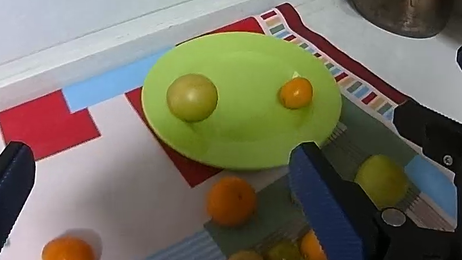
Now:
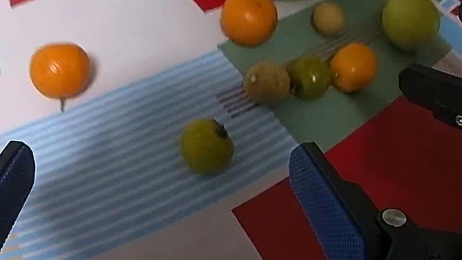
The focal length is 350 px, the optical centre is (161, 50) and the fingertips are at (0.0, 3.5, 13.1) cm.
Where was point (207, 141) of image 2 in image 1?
out of view
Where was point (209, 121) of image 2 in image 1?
out of view
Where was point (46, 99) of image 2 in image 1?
out of view
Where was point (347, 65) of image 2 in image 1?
[314, 246]
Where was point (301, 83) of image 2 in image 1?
out of view
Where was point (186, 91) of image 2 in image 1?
out of view
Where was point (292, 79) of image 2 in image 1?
out of view
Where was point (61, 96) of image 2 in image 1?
out of view
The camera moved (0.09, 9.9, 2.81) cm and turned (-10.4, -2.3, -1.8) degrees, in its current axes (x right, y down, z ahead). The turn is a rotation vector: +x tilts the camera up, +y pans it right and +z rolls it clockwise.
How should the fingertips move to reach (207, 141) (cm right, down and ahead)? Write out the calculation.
In image 1: out of view, so can't triangulate
Depth by eye ≈ 17.1 cm
Right of the camera ≈ 2.3 cm
Down from the camera ≈ 4.6 cm
From the fingertips = (right, down, depth) − fingertips = (2.3, 4.6, 17.1) − (0.0, 3.5, 13.1) = (2.3, 1.1, 4.0) cm
If I closed now, would that point be between the fingertips? no
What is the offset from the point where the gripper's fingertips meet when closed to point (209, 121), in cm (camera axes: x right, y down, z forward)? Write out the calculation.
In image 1: out of view, so can't triangulate
Depth by eye ≈ 18.1 cm
Right of the camera = (x − centre x) × depth / focal length = (209 − 161) × 18.1 / 350 = 2.5 cm
Down from the camera = (y − centre y) × depth / focal length = (121 − 50) × 18.1 / 350 = 3.7 cm
From the fingertips = (right, down, depth) − fingertips = (2.5, 3.7, 18.1) − (0.0, 3.5, 13.1) = (2.5, 0.2, 5.0) cm
If I closed now, would that point be between the fingertips? no
